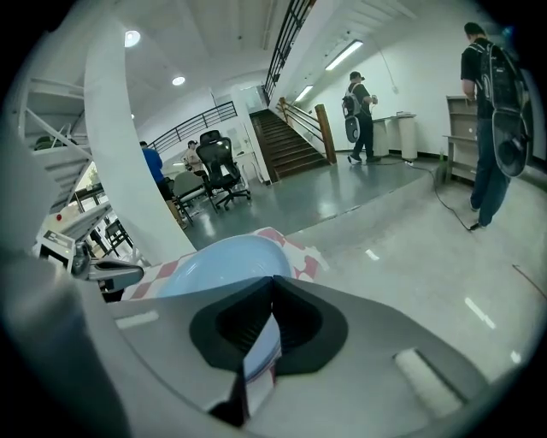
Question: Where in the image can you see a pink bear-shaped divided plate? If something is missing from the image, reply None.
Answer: None

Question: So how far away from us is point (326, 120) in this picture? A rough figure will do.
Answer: 2.1m

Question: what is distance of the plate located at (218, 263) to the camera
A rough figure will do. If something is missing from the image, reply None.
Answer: 0.2m

